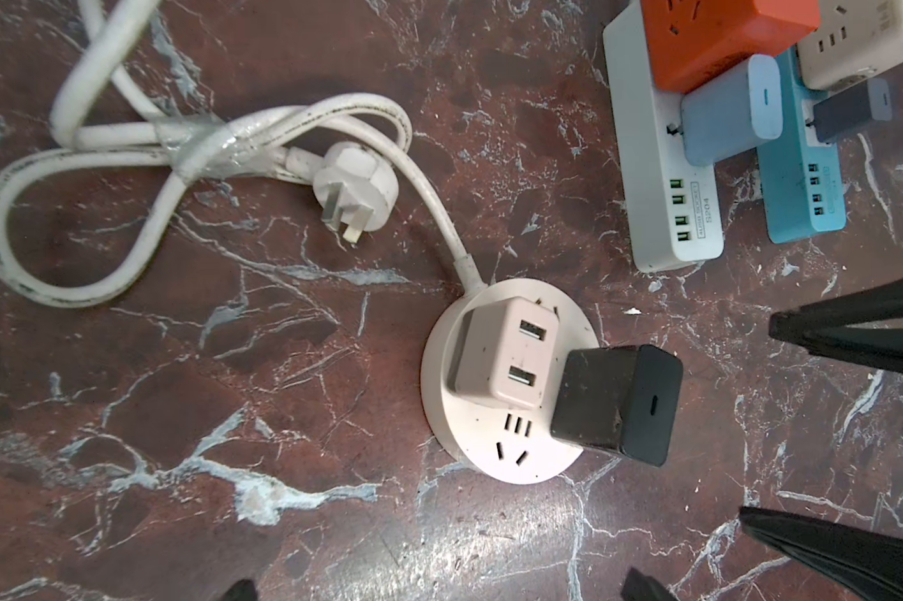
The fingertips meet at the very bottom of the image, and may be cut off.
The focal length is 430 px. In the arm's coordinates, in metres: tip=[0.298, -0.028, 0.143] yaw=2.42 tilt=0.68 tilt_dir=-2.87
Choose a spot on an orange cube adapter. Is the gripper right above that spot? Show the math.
Orange cube adapter: at (719, 18)
Going straight down, the gripper lands at: (339, 484)
Error right in the image: about 0.178 m
Error up in the image: about 0.226 m
Image right, in the arm's axes = (cos(yaw), sin(yaw)) = (cos(2.42), sin(2.42)) = (-0.751, 0.661)
Image up, in the arm's axes = (-sin(yaw), cos(yaw)) = (-0.661, -0.751)
Move = error right * image right + error up * image up = 0.178 * (-0.751, 0.661) + 0.226 * (-0.661, -0.751) = (-0.283, -0.052) m
Target = tip + move = (0.298, -0.028) + (-0.283, -0.052) = (0.015, -0.080) m
Length of the move = sqrt((-0.283)^2 + (-0.052)^2) = 0.288 m
Lined up (within 0.02 m)? 0.288 >= 0.02, so no
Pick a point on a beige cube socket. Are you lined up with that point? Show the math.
Beige cube socket: at (506, 366)
Going straight down, the gripper lands at: (339, 484)
Error right in the image: about 0.051 m
Error up in the image: about 0.051 m
Image right, in the arm's axes = (cos(yaw), sin(yaw)) = (cos(2.42), sin(2.42)) = (-0.751, 0.661)
Image up, in the arm's axes = (-sin(yaw), cos(yaw)) = (-0.661, -0.751)
Move = error right * image right + error up * image up = 0.051 * (-0.751, 0.661) + 0.051 * (-0.661, -0.751) = (-0.072, -0.005) m
Target = tip + move = (0.298, -0.028) + (-0.072, -0.005) = (0.226, -0.033) m
Length of the move = sqrt((-0.072)^2 + (-0.005)^2) = 0.072 m
Lined up (within 0.02 m)? 0.072 >= 0.02, so no
